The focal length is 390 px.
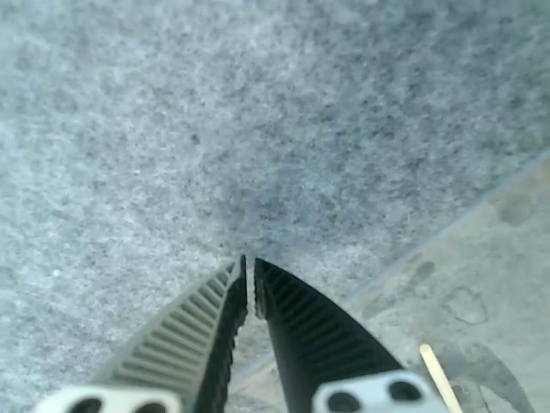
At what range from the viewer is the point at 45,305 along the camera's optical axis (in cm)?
13.0

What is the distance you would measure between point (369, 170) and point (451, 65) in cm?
3.2

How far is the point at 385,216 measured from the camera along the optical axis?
4.70 inches

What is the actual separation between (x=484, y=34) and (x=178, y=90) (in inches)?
2.84

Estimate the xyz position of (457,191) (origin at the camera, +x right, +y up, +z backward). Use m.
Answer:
(0.054, 0.004, -0.116)

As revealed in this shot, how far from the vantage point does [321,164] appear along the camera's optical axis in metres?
0.107

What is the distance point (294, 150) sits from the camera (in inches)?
4.07

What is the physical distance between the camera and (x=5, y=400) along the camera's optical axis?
162 millimetres

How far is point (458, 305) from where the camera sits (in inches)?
5.81

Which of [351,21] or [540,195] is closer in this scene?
[351,21]

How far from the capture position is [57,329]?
138mm

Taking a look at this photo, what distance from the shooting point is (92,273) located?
123 mm

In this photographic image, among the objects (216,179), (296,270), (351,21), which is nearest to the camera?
(351,21)

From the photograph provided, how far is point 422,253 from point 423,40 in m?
0.069

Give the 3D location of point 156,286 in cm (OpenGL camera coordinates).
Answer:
(-3.9, -2.6, -12.9)

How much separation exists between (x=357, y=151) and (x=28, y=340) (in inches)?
5.21

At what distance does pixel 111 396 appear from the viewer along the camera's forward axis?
7.0 centimetres

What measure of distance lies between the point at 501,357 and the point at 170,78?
0.581 feet

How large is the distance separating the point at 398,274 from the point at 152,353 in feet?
0.282

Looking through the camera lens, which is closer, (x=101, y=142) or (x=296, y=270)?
(x=101, y=142)

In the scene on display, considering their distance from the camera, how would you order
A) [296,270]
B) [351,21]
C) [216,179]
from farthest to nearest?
[296,270] > [216,179] > [351,21]

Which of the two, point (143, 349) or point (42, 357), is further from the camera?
point (42, 357)

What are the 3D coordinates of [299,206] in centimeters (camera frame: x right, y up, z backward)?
(0.8, 0.0, -11.5)
